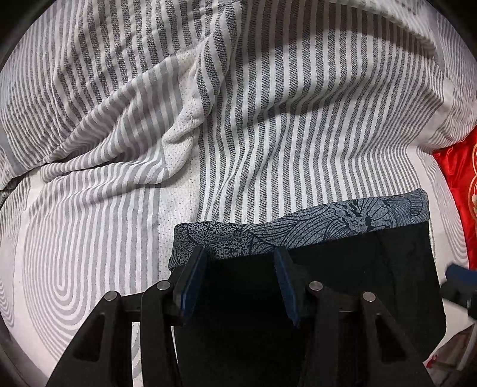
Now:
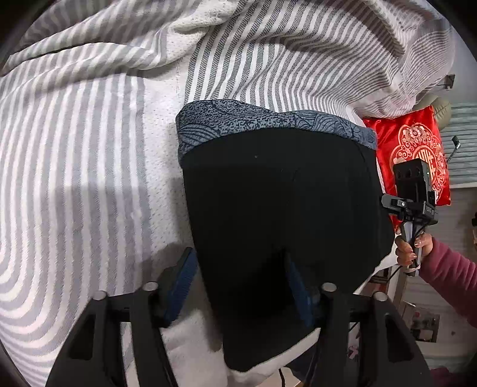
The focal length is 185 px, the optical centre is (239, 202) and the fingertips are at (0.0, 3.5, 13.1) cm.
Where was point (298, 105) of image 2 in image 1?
[328, 181]
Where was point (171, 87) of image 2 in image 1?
[184, 194]
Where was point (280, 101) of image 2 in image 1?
[301, 184]
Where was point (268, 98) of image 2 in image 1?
[284, 184]
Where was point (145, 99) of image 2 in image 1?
[160, 211]
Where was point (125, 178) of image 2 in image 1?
[143, 279]
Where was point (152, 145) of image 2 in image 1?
[166, 251]
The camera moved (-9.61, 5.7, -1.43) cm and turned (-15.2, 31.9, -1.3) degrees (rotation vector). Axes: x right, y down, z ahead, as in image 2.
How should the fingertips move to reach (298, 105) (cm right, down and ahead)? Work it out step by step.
Match in image 1: (328, 181)
Lens distortion: large, but it has little effect on this depth
With the camera's turn undone = (328, 181) rotated by (15.2, -31.9, 1.3) degrees = (221, 133)
Parallax in x = 221 - 298 = -77 px
Pixels from centre = 221 - 239 = -18 px
Depth = (focal length · move right - pixels from centre · move ahead) / parallax = (185 · (-9.61) - (-18) · (-1.43)) / (-77) = (-1777.85 - 25.74) / (-77) = -1803.59 / (-77) = 23.4 cm
Right of the camera ≈ 8.7 cm
Down from the camera ≈ -14.2 cm
Offset = (right, down, depth) - fingertips = (8.7, -14.2, 23.4) - (0.0, 3.5, 13.1) = (8.7, -17.7, 10.3) cm
If I closed now, would that point be between the fingertips? no
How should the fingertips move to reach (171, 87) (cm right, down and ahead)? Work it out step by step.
Match in image 1: (184, 194)
Lens distortion: too large to triangulate
Depth ≈ 15.1 cm
Right of the camera ≈ -6.9 cm
Down from the camera ≈ -11.6 cm
Offset = (right, down, depth) - fingertips = (-6.9, -11.6, 15.1) - (0.0, 3.5, 13.1) = (-6.9, -15.1, 2.0) cm
If I closed now, would that point be between the fingertips? no
